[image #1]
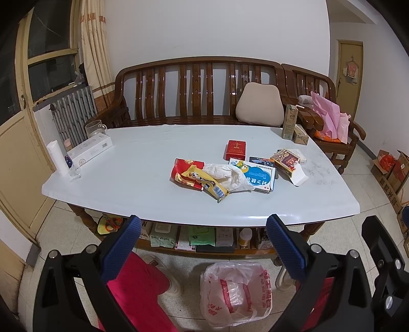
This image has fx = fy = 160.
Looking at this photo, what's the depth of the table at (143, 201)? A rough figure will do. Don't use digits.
Thirty-four centimetres.
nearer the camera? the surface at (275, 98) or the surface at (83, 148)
The surface at (83, 148).
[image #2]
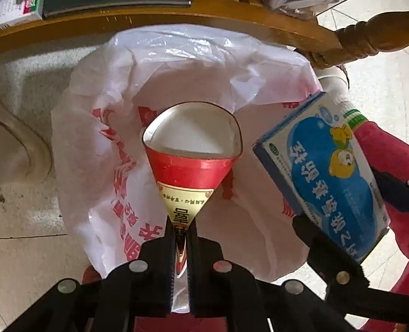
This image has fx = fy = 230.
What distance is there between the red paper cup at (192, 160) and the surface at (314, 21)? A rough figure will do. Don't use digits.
Thirty centimetres.
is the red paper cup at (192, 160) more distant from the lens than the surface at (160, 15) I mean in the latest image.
Nope.
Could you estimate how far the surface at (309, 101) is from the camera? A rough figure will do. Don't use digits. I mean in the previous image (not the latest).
One hundred ten centimetres.
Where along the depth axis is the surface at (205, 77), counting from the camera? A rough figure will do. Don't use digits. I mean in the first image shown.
One hundred twenty-eight centimetres.
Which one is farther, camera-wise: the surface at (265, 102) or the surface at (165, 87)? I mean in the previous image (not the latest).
The surface at (165, 87).
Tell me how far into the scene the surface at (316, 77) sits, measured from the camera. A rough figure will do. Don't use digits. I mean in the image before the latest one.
One hundred eleven centimetres.
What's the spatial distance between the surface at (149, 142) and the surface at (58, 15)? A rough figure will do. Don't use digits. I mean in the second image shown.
Eighteen centimetres.
